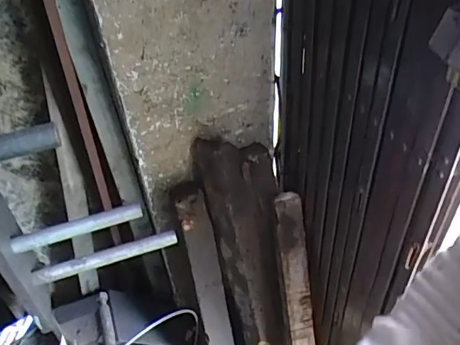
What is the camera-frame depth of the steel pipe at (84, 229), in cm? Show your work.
Edges: (10, 248), (142, 208)
Physical size parallel to the image plane ~ 22.7 cm
Size in the image = sqrt((142 - 10)**2 + (248 - 208)**2) = 138 px
Focal length ~ 470 px
Depth = focal length * physical size / size in the image = 470 * 22.7 / 138 = 77.3 cm
